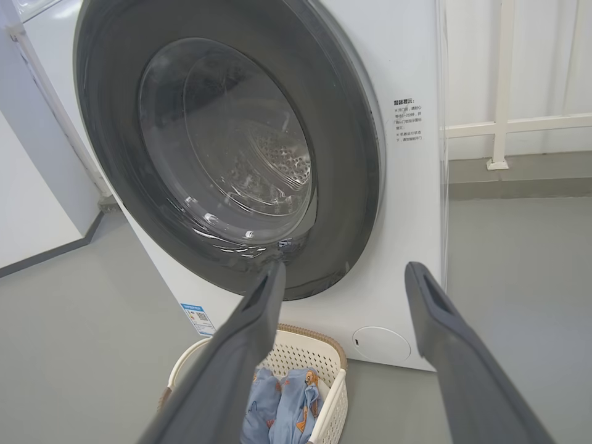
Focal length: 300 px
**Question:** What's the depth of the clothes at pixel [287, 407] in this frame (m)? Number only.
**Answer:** 0.438

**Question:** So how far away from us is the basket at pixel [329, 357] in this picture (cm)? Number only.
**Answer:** 49.7

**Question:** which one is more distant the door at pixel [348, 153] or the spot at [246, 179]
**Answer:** spot at [246, 179]

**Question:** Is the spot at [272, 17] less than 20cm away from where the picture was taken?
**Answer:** no

